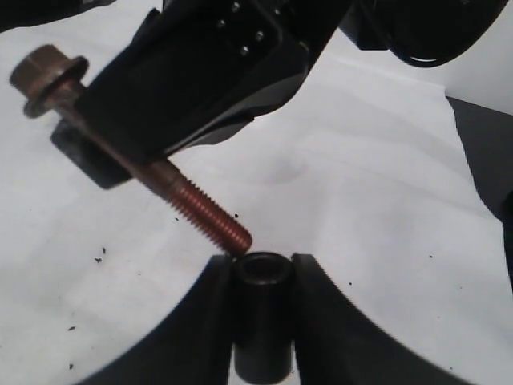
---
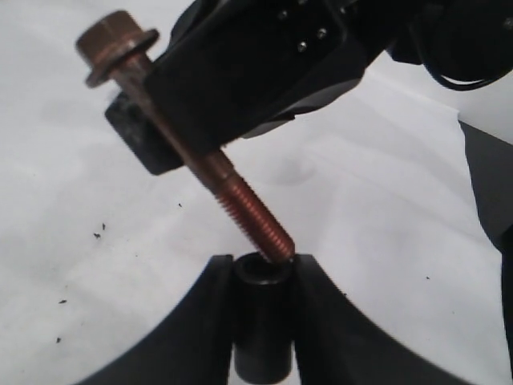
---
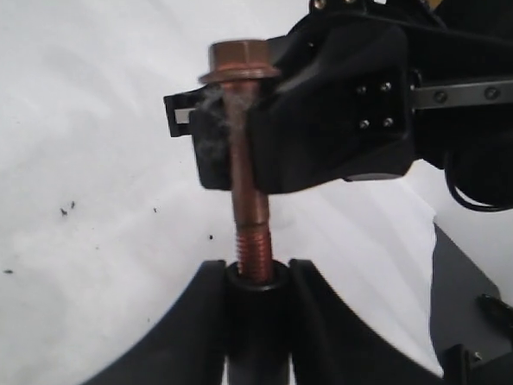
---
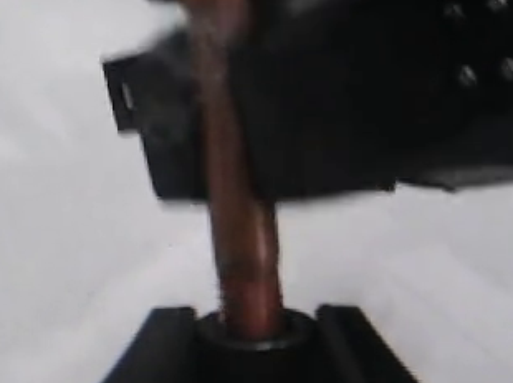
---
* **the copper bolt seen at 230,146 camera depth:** 10.6 cm.
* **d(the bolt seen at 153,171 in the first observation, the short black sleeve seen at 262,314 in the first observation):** 4.9 cm.
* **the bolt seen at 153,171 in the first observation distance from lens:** 11.1 cm.
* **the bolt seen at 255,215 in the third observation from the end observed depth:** 9.9 cm.
